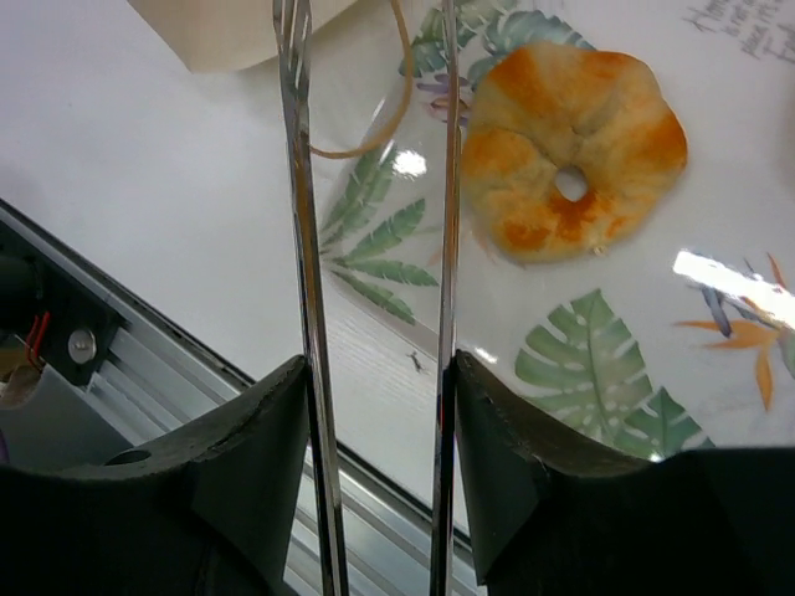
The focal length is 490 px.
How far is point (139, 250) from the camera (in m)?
0.378
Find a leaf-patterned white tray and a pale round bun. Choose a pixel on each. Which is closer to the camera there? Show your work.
Leaf-patterned white tray: pixel (598, 338), depth ≈ 26.1 cm
Pale round bun: pixel (559, 106), depth ≈ 22.9 cm
Depths: 22.9 < 26.1
Closer: pale round bun
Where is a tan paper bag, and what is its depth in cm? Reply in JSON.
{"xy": [216, 36], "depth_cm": 35.4}
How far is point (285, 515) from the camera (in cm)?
11.2
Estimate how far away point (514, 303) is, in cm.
27.7
